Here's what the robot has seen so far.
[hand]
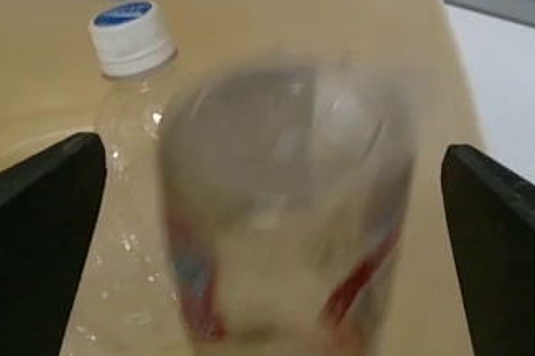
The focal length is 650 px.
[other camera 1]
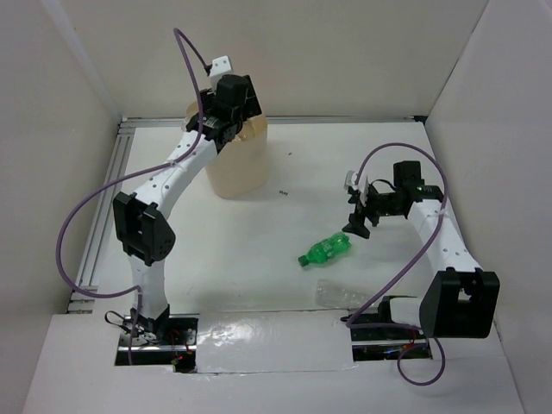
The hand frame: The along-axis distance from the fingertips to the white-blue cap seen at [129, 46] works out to 9 cm.
